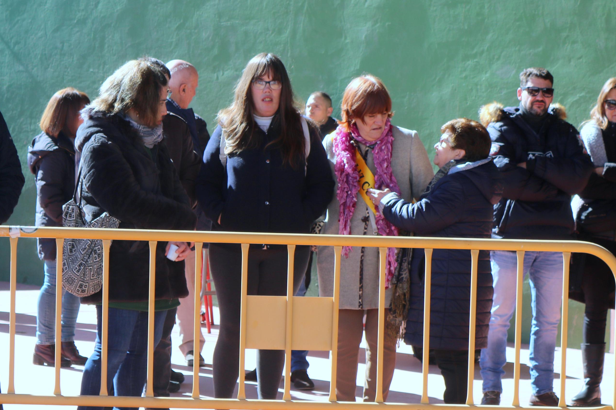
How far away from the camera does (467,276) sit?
9.61 m

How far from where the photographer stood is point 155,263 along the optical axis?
8.79m

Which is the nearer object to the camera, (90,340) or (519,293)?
(519,293)

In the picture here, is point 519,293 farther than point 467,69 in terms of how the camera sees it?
No

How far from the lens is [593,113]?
12845 mm

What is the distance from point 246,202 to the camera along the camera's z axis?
33.0 ft

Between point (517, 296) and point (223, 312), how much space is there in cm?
187

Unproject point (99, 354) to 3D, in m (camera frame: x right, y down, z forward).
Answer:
(-0.98, 0.71, 9.04)

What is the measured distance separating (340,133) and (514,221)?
189 centimetres

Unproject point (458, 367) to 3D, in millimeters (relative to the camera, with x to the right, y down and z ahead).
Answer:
(766, 824, 9821)

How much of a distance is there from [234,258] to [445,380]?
125 cm

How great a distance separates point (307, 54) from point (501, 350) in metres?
6.30

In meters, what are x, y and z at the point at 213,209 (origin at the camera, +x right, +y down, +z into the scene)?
(-0.50, 0.03, 10.23)

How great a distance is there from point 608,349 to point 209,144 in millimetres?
6014

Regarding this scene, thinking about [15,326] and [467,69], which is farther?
[467,69]

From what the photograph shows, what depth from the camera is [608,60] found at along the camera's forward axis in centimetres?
1538

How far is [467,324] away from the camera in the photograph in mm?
9651

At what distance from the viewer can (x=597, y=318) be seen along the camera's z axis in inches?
484

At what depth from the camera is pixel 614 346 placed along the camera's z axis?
8904 mm

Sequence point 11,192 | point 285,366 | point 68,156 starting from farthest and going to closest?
point 68,156 → point 11,192 → point 285,366

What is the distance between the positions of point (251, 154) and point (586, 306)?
3.23m

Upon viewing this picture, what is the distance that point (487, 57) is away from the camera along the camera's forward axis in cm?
1616

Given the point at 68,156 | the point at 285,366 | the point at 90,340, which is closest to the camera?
the point at 285,366
